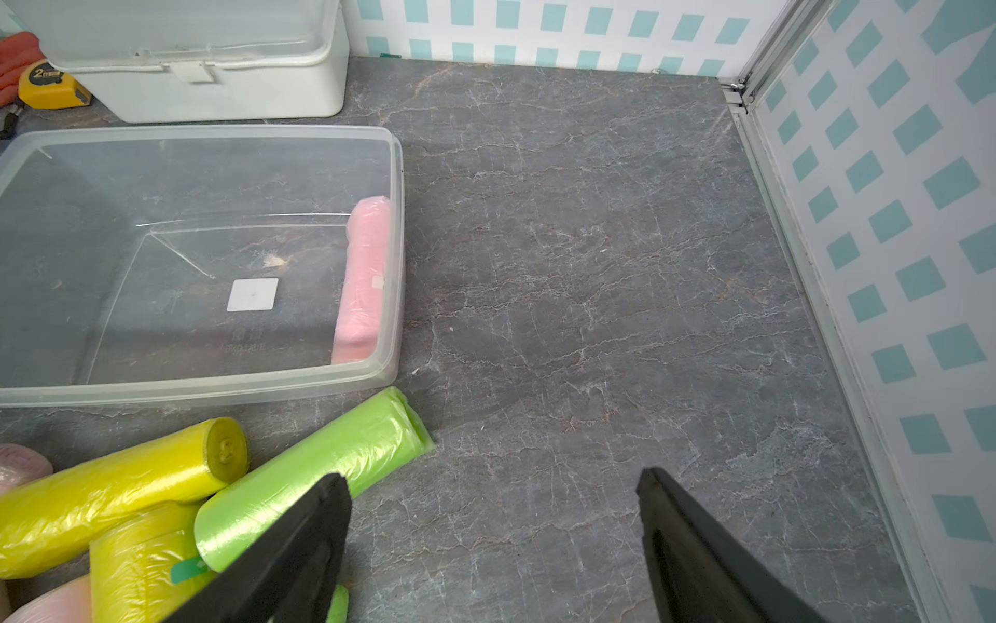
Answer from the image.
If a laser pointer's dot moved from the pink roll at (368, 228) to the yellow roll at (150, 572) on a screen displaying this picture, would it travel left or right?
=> Left.
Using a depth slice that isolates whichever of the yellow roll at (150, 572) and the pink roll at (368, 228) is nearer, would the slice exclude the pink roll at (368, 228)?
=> Yes.
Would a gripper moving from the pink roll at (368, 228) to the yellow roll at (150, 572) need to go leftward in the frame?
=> Yes.
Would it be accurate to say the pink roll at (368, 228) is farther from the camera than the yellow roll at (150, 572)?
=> Yes.
